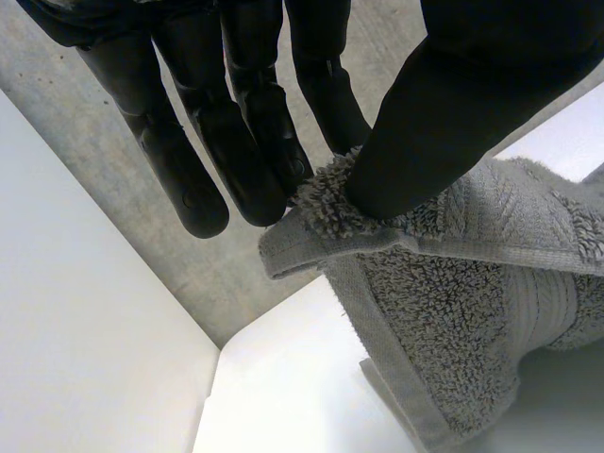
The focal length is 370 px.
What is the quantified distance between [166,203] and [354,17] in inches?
18.06

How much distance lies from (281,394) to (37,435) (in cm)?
24.2

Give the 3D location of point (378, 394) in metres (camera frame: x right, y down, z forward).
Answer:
(0.071, 0.155, 0.346)

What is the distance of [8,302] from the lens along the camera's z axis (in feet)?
1.22

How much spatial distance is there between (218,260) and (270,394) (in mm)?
302

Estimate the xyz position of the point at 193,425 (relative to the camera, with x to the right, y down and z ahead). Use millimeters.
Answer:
(-148, 266, 501)

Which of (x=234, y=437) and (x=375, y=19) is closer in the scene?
(x=234, y=437)

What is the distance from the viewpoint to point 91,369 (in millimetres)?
413

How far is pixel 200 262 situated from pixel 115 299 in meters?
0.19

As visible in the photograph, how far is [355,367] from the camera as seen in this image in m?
0.40

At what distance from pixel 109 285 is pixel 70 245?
7.6 centimetres

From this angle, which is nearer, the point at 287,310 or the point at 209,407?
the point at 209,407

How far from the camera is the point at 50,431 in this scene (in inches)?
12.97

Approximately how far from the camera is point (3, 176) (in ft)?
1.56

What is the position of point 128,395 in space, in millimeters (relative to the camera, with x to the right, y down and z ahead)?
(-207, 198, 437)

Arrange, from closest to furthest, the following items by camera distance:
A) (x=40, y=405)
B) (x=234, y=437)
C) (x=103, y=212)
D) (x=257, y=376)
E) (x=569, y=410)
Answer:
(x=569, y=410), (x=40, y=405), (x=234, y=437), (x=257, y=376), (x=103, y=212)

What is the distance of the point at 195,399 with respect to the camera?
0.54 meters

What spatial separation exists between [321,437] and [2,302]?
0.34 m

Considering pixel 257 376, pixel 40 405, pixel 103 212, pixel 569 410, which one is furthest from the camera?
pixel 103 212

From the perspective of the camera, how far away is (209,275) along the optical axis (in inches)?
27.55

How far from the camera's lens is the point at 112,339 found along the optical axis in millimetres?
473

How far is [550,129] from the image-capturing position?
2.093 ft

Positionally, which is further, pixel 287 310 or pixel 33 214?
pixel 287 310
